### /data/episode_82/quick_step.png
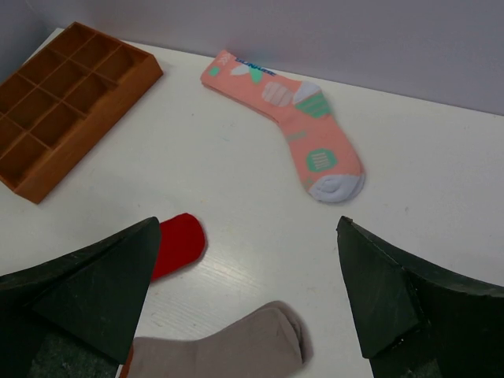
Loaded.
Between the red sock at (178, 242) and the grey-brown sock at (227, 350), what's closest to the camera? grey-brown sock
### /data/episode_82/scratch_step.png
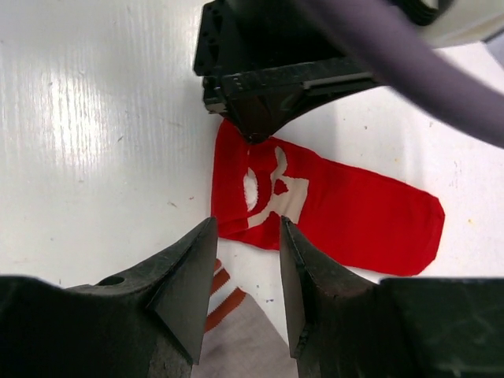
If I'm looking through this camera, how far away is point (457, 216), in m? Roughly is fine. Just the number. 0.31
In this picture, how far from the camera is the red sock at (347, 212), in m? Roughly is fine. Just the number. 0.26
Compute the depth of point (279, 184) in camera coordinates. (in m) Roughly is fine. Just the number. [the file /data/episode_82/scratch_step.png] 0.23
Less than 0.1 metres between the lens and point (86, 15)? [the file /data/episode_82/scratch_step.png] no
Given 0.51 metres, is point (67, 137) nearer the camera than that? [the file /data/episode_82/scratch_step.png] yes
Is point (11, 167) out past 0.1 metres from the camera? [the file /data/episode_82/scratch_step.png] yes
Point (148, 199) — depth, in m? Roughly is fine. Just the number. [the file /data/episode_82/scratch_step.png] 0.22
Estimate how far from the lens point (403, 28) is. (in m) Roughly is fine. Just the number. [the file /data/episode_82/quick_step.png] 0.42
